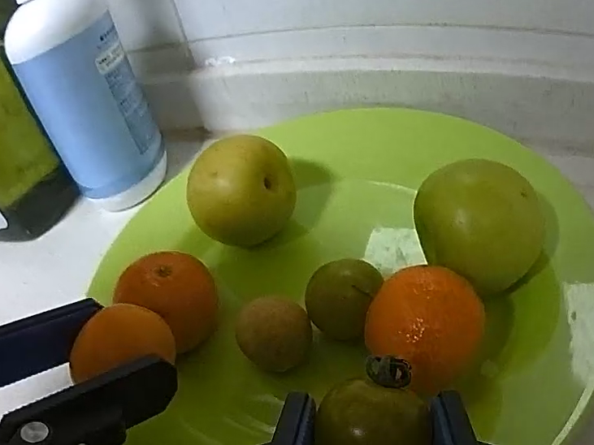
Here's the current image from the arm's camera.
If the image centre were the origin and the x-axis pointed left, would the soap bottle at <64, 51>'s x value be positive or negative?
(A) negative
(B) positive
B
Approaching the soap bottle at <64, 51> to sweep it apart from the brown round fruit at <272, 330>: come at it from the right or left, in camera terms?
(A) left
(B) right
B
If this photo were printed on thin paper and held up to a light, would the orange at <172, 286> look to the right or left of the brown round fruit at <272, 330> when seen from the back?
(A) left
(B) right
B
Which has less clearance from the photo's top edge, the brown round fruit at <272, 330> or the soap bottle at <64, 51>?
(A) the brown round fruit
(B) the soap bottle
B
